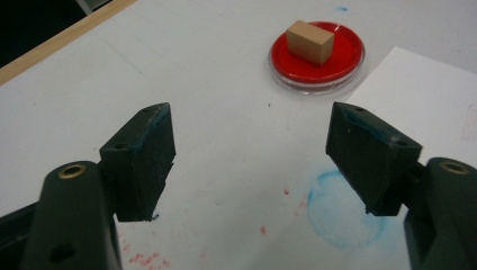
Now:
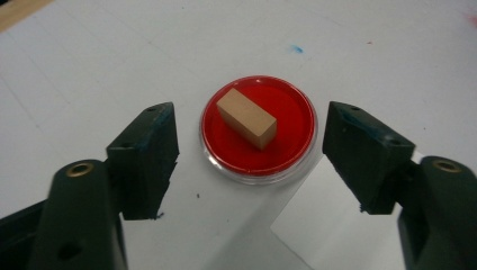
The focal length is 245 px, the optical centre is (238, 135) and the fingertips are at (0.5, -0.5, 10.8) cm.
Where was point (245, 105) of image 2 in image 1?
[309, 27]
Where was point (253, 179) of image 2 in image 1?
[314, 87]
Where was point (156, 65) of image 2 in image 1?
[228, 28]
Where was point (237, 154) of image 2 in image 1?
[300, 69]
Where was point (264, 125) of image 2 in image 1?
[325, 37]
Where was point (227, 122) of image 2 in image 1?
[292, 49]
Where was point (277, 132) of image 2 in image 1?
[332, 52]
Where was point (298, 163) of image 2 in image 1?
[350, 75]
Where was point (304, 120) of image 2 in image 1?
[353, 48]
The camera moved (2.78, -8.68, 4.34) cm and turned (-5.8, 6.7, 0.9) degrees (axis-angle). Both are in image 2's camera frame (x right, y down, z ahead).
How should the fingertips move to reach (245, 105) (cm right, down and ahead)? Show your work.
In image 1: (309, 27)
Lens distortion: small
Without the rotation = (309, 27) rotated by (5.8, -6.7, -0.9) degrees = (280, -2)
Parallax in y = -2 − 105 = -107 px
Pixels from centre = -2 − 135 = -137 px
Depth = (focal length × move down − pixels from centre × move ahead) / parallax = (245 × (-8.68) − (-137) × 4.34) / (-107) = (-2126.6 − (-594.58)) / (-107) = -1532.02 / (-107) = 14.3 cm
Right of the camera = (x − centre x) × depth / focal length = (245 − 238) × 14.3 / 245 = 0.4 cm
Down from the camera = (y − centre y) × depth / focal length = (105 − 135) × 14.3 / 245 = -1.8 cm
From the fingertips = (right, down, depth) − fingertips = (0.4, -1.8, 14.3) − (0.5, -0.5, 10.8) = (-0.1, -1.3, 3.5) cm
Between the fingers? no
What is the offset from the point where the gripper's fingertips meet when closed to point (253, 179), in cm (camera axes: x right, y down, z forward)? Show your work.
In image 1: (314, 87)
Lens distortion: small
Without the rotation = (314, 87) rotated by (5.8, -6.7, -0.9) degrees = (284, 61)
Parallax in y = 61 − 179 = -118 px
Pixels from centre = 61 − 135 = -74 px
Depth = (focal length × move down − pixels from centre × move ahead) / parallax = (245 × (-8.68) − (-74) × 4.34) / (-118) = (-2126.6 − (-321.16)) / (-118) = -1805.44 / (-118) = 15.3 cm
Right of the camera = (x − centre x) × depth / focal length = (253 − 238) × 15.3 / 245 = 0.9 cm
Down from the camera = (y − centre y) × depth / focal length = (179 − 135) × 15.3 / 245 = 2.7 cm
From the fingertips = (right, down, depth) − fingertips = (0.9, 2.7, 15.3) − (0.5, -0.5, 10.8) = (0.4, 3.2, 4.5) cm
Between the fingers? no
